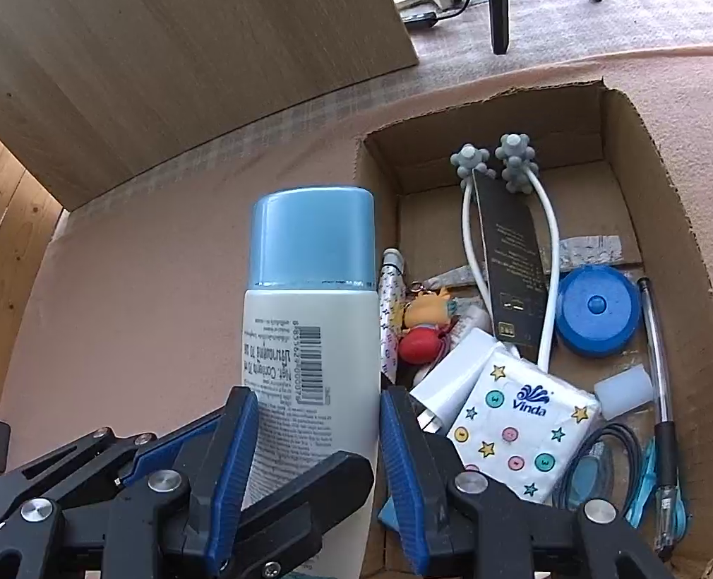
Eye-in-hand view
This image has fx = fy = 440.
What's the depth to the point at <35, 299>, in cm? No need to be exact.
50 cm
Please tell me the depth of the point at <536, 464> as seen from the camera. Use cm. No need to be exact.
15 cm
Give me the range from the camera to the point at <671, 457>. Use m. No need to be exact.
0.15 m
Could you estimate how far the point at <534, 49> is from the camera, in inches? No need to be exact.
13 in
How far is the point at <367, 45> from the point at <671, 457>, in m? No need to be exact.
0.39 m
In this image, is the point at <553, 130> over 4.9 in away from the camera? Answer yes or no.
Yes
